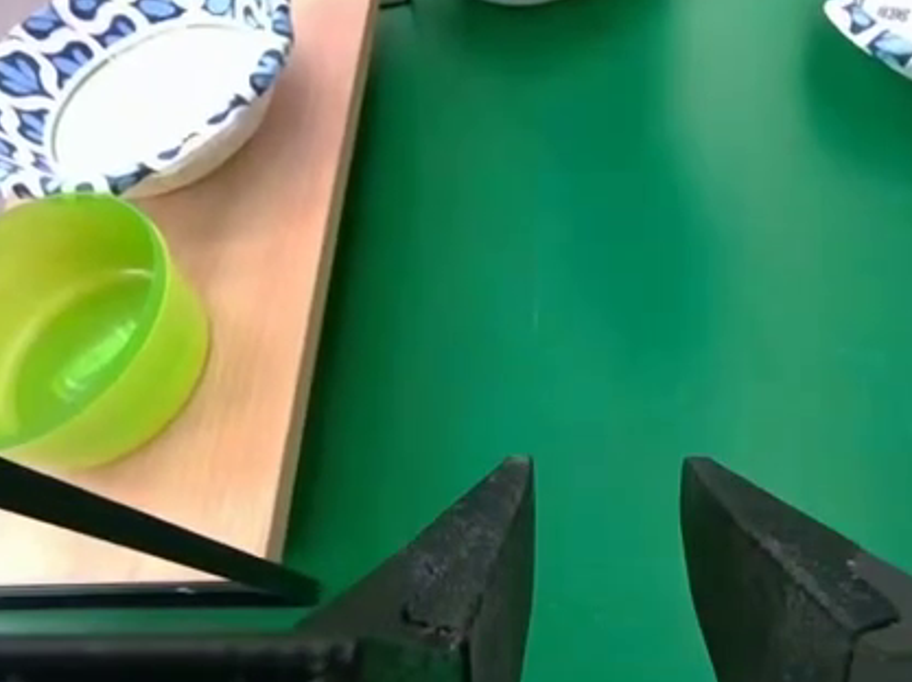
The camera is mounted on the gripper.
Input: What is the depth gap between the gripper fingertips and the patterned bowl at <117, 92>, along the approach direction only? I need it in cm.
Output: About 33.1cm along the axis.
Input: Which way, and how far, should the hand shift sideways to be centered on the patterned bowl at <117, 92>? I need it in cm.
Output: 25.5cm left or so.
